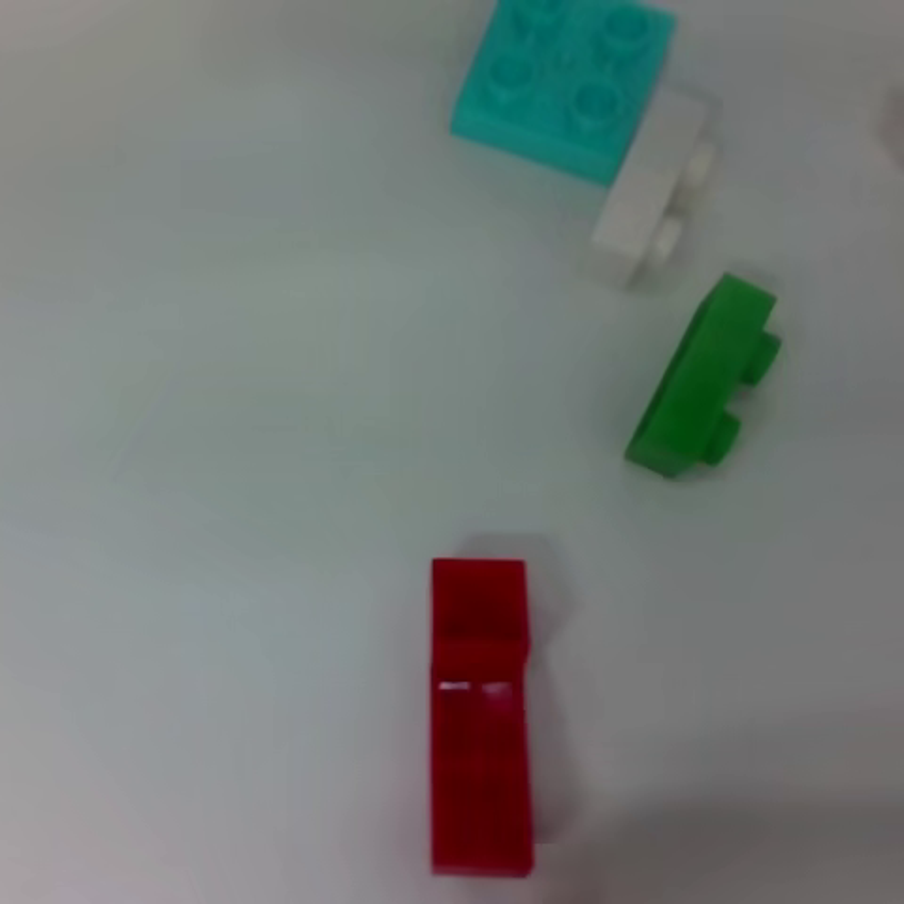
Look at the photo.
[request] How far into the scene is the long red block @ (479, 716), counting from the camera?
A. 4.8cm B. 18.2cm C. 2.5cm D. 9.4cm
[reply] B
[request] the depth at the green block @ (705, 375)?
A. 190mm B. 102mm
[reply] A
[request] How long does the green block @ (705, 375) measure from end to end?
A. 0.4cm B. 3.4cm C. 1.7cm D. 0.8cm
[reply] B
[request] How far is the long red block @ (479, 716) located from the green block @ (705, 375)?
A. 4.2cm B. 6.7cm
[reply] B
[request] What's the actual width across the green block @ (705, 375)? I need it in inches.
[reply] 0.5in
